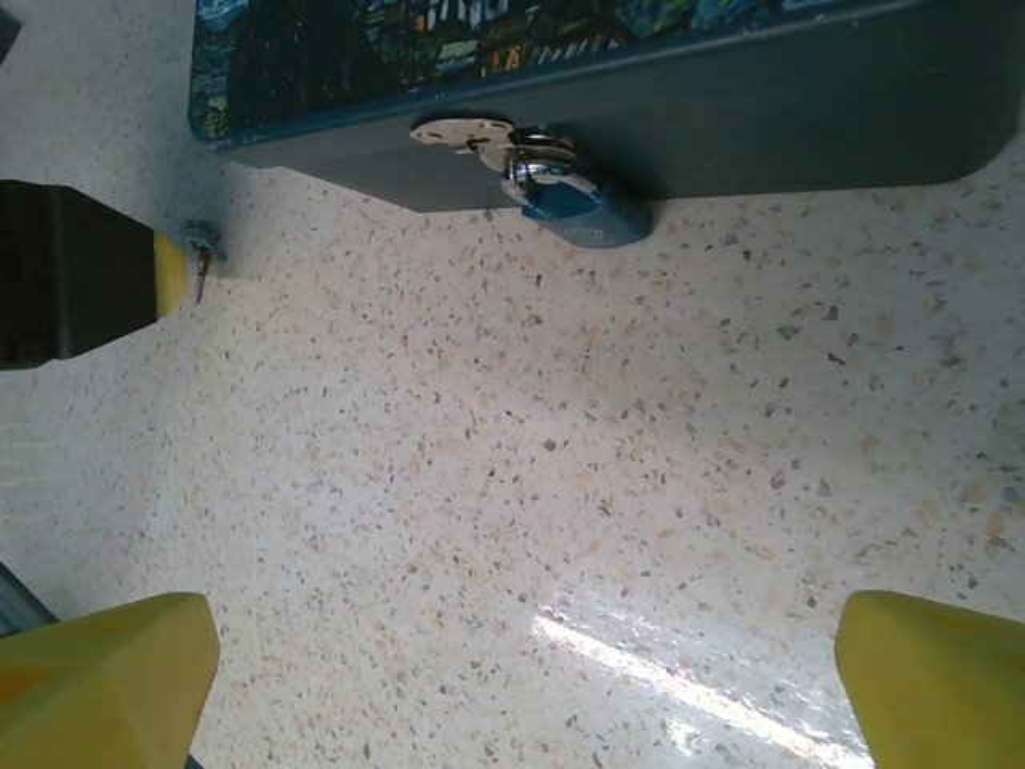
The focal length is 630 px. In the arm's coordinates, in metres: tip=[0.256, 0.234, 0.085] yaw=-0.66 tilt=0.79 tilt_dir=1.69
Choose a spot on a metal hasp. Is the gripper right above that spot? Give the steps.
Metal hasp: at (465, 132)
Spot straight below the gripper: (702, 547)
Offset right in the picture ≈ -0.020 m
Offset up in the picture ≈ 0.086 m
Picture right, in the arm's axes = (cos(yaw), sin(yaw)) = (cos(-0.66), sin(-0.66)) = (0.790, -0.613)
Picture up, in the arm's axes = (-sin(yaw), cos(yaw)) = (0.613, 0.790)
Move = offset right · picture right + offset up · picture up = -0.020 · (0.790, -0.613) + 0.086 · (0.613, 0.790) = (0.037, 0.080) m
Goal = tip + move = (0.256, 0.234) + (0.037, 0.080) = (0.293, 0.314) m
Distance to move = √(0.037² + 0.080²) = 0.088 m
Lined up (within 0.02 m)? 0.088 ≥ 0.02, so no
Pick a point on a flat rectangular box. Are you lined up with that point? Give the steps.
Flat rectangular box: at (771, 111)
Spot straight below the gripper: (702, 547)
Offset right in the picture ≈ 0.031 m
Offset up in the picture ≈ 0.080 m
Picture right, in the arm's axes = (cos(yaw), sin(yaw)) = (cos(-0.66), sin(-0.66)) = (0.790, -0.613)
Picture up, in the arm's axes = (-sin(yaw), cos(yaw)) = (0.613, 0.790)
Move = offset right · picture right + offset up · picture up = 0.031 · (0.790, -0.613) + 0.080 · (0.613, 0.790) = (0.074, 0.044) m
Goal = tip + move = (0.256, 0.234) + (0.074, 0.044) = (0.330, 0.278) m
Distance to move = √(0.074² + 0.044²) = 0.086 m
Lined up (within 0.02 m)? 0.086 ≥ 0.02, so no
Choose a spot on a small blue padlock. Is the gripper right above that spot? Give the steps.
Small blue padlock: at (574, 209)
Spot straight below the gripper: (702, 547)
Offset right in the picture ≈ -0.018 m
Offset up in the picture ≈ 0.081 m
Picture right, in the arm's axes = (cos(yaw), sin(yaw)) = (cos(-0.66), sin(-0.66)) = (0.790, -0.613)
Picture up, in the arm's axes = (-sin(yaw), cos(yaw)) = (0.613, 0.790)
Move = offset right · picture right + offset up · picture up = -0.018 · (0.790, -0.613) + 0.081 · (0.613, 0.790) = (0.035, 0.075) m
Goal = tip + move = (0.256, 0.234) + (0.035, 0.075) = (0.291, 0.309) m
Distance to move = √(0.035² + 0.075²) = 0.083 m
Lined up (within 0.02 m)? 0.083 ≥ 0.02, so no
